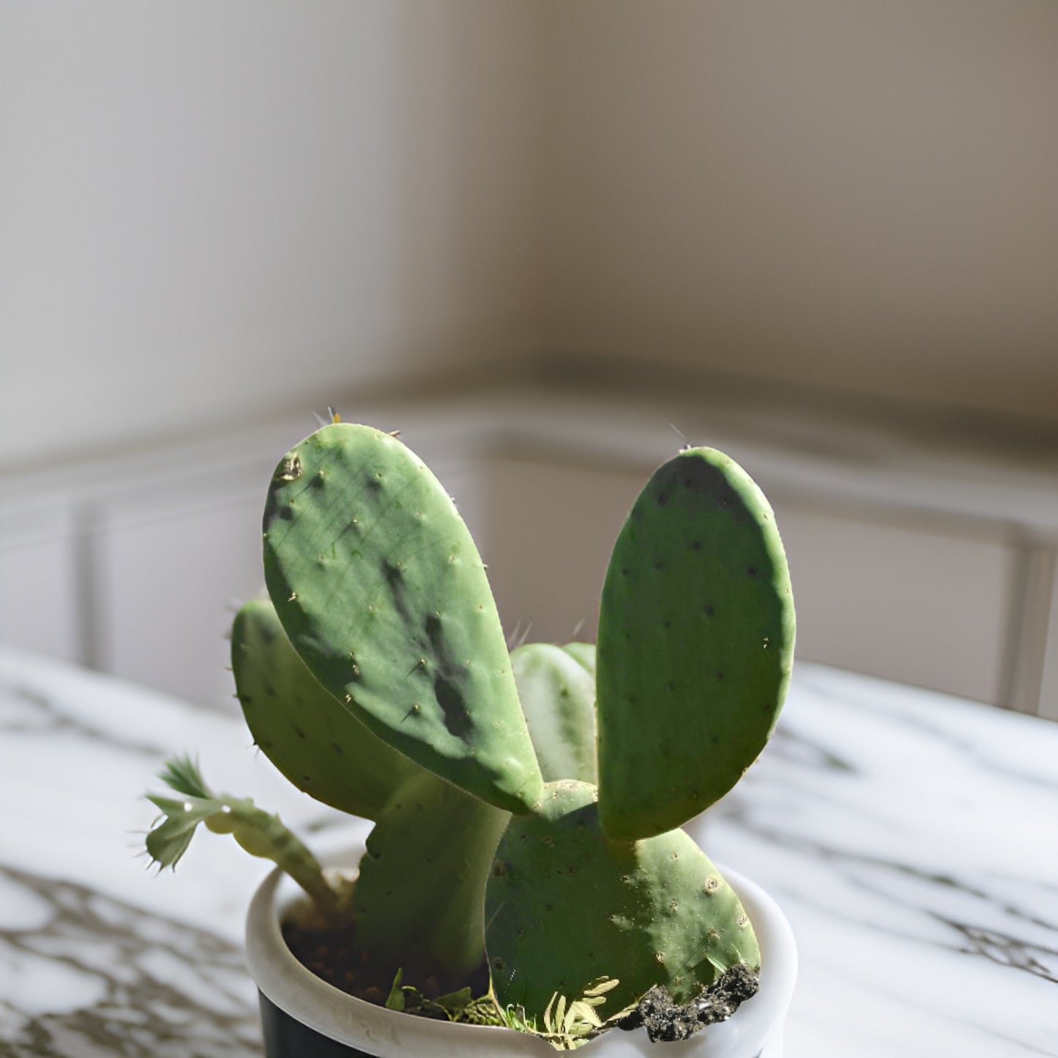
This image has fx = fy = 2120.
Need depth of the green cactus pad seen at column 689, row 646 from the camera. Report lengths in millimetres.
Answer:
That's 420 mm.
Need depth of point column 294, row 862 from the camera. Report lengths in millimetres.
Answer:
That's 497 mm.
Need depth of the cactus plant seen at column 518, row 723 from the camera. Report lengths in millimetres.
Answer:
That's 442 mm.
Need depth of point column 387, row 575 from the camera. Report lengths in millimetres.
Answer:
That's 436 mm.
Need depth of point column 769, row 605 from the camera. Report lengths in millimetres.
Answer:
That's 409 mm.
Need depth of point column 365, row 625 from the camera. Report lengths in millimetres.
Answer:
That's 431 mm.
